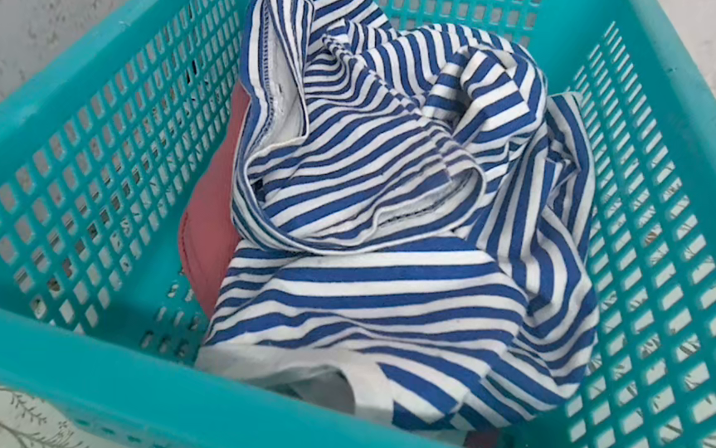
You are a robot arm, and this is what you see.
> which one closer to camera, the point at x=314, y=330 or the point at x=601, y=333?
The point at x=314, y=330.
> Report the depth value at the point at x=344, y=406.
14.4 cm.
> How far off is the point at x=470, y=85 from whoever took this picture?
27.3 cm.
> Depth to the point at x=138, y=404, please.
11.4 cm.
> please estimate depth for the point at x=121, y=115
24.1 cm.
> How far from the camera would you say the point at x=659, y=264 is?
21.6 cm.
